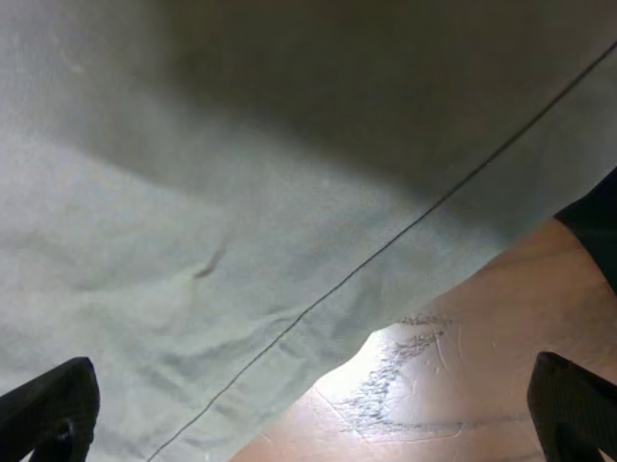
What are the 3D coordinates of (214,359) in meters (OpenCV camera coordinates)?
(-0.039, 0.054, 0.185)

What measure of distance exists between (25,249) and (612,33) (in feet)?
0.74

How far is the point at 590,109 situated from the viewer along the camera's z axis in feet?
0.46

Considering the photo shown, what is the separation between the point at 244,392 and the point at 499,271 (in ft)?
0.38

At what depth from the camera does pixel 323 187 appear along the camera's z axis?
15.9 centimetres

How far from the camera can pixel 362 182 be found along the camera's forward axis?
15.7 centimetres

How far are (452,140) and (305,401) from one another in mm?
121

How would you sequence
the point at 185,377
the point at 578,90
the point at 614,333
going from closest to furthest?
1. the point at 578,90
2. the point at 614,333
3. the point at 185,377

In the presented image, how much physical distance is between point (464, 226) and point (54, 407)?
0.13m

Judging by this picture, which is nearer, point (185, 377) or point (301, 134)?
point (301, 134)

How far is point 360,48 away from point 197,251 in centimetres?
9.4

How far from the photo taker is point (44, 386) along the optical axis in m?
0.08

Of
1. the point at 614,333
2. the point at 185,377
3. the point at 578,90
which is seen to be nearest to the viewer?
the point at 578,90

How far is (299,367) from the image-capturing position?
0.599ft

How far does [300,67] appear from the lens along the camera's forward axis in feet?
0.48

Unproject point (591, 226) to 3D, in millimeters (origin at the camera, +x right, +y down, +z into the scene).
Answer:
(97, -1, 148)

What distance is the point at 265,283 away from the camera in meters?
0.17

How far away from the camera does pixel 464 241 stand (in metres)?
0.16

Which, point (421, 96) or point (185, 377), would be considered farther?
point (185, 377)

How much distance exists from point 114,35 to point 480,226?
0.471 feet

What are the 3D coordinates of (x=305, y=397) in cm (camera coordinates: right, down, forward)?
(-0.1, 7.1, 18.7)

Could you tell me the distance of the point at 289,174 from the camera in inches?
6.22
